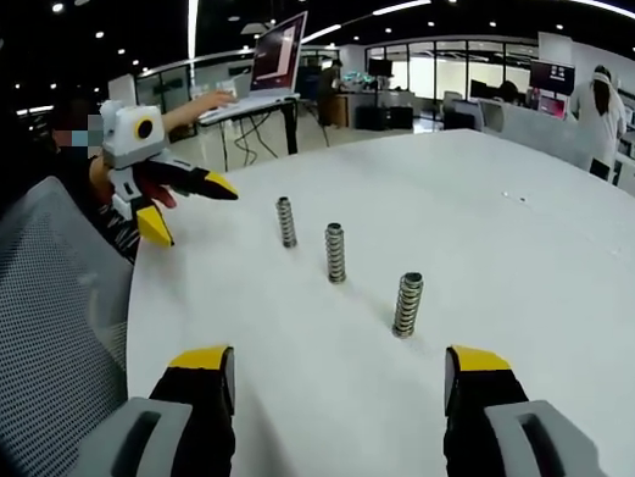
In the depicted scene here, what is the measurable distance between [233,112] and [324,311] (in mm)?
523

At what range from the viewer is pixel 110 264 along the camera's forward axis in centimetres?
25.2

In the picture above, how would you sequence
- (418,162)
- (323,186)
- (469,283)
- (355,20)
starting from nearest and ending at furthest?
1. (469,283)
2. (323,186)
3. (418,162)
4. (355,20)

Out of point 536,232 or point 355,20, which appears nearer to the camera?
point 536,232

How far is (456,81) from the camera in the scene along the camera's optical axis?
396.7 cm

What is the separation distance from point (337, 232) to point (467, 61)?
5708 millimetres

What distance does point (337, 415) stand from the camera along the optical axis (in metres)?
0.14

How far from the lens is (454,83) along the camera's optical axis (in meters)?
4.03

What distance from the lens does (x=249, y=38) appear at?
4373mm

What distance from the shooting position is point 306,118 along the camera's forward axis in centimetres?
478.1

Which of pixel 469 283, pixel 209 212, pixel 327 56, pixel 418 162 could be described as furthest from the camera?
pixel 327 56

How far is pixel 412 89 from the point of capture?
476.6cm

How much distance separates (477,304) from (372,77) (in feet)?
17.71

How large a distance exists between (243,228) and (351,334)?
225 mm

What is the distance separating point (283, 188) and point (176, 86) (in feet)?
20.04

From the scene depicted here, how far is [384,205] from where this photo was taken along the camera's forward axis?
369 millimetres

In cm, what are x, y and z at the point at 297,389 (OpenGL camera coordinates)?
(-1.4, -10.2, -15.4)

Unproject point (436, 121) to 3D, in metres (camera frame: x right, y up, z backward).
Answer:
(2.382, 2.373, -4.427)

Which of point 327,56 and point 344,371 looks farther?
point 327,56

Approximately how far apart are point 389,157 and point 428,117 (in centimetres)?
516.1

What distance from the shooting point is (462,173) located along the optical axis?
0.47 meters

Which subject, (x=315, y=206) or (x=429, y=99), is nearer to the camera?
(x=315, y=206)

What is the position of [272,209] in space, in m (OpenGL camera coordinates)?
(-0.070, 0.045, -0.393)
